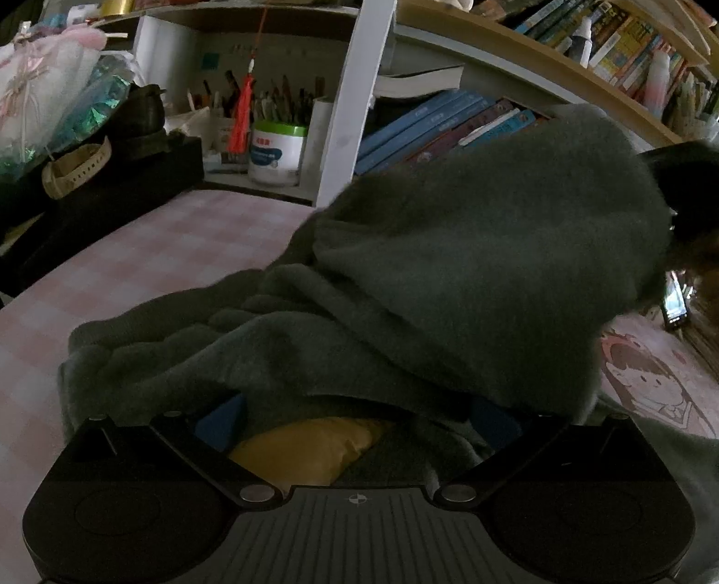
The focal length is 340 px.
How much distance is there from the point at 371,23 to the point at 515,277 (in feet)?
1.341

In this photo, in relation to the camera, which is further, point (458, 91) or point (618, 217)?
point (458, 91)

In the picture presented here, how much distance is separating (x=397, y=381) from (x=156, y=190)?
0.391 meters

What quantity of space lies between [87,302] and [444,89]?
48.8 cm

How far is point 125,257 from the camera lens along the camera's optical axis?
0.244 metres

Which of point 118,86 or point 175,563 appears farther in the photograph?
point 118,86

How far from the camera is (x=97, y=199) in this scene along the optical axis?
10.56 inches

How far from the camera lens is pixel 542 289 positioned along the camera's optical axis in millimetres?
85

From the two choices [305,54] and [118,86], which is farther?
[305,54]

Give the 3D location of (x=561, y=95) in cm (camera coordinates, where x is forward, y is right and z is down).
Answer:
(44.5, 34.8, -34.4)

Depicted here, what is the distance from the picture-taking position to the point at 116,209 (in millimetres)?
292

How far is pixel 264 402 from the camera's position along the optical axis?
116 millimetres

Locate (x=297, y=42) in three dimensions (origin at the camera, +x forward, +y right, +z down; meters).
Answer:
(0.575, -0.129, -0.529)

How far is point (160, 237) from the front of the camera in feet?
0.945

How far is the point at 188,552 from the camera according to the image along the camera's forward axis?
38 mm

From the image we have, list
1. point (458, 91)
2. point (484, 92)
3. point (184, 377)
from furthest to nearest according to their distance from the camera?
point (484, 92), point (458, 91), point (184, 377)

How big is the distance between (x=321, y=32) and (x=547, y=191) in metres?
0.642

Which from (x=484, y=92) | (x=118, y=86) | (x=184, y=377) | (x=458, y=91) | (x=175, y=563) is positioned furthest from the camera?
(x=484, y=92)

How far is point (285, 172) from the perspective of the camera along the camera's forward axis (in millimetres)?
495

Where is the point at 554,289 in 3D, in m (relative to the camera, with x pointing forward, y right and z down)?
(0.083, 0.053, -0.001)

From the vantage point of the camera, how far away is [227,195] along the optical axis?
0.429 m

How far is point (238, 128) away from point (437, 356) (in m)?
0.451
